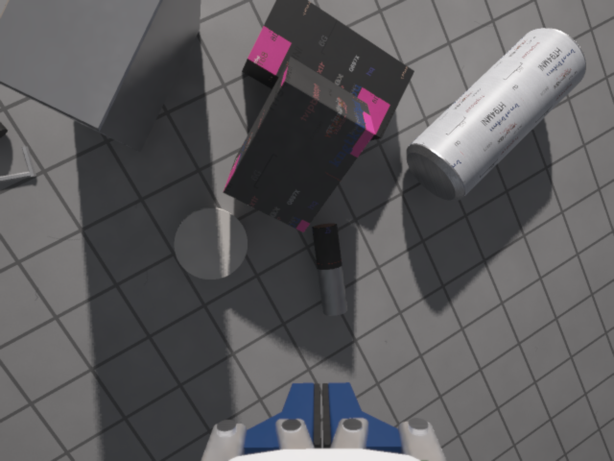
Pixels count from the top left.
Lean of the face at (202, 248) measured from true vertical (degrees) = 90 deg
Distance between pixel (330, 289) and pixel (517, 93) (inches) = 7.2 inches
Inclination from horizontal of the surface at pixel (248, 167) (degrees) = 32 deg
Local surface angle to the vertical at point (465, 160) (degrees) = 89 deg
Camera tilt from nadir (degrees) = 16 deg
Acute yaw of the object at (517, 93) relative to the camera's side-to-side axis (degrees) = 42 deg
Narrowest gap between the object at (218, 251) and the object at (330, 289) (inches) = 1.9 inches
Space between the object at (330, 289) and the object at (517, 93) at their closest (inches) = 2.8 inches
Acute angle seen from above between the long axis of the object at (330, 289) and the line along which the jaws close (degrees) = 84 deg
